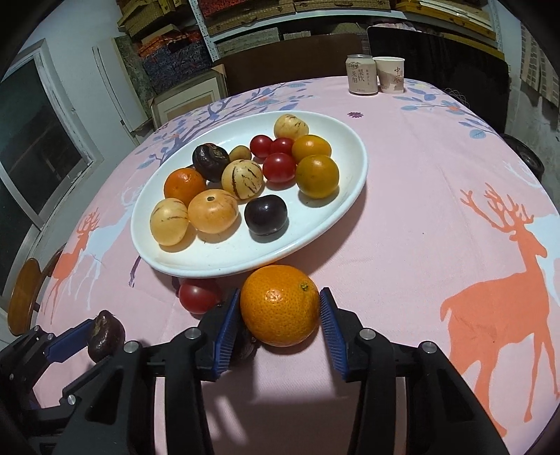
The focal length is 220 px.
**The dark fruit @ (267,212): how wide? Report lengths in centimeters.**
I'd put it at 3.3 cm.

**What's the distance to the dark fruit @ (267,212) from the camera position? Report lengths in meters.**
0.157 m or so.

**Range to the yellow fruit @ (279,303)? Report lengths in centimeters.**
10.4 cm.

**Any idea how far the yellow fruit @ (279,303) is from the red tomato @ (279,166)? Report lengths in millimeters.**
The distance is about 132 mm.

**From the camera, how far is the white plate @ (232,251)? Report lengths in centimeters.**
Depth: 17.2 cm.

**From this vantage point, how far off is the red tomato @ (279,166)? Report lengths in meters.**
The depth is 0.191 m.

